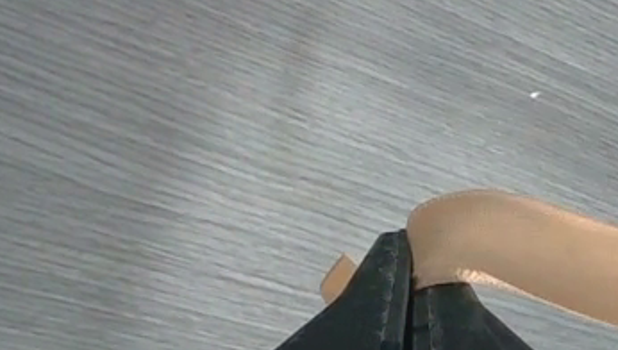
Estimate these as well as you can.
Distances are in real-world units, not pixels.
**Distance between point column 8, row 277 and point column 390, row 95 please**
Close to 136 mm.

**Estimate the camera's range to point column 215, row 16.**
Its depth is about 240 mm.

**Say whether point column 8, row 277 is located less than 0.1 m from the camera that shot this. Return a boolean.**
false

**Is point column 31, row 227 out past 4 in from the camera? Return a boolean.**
true

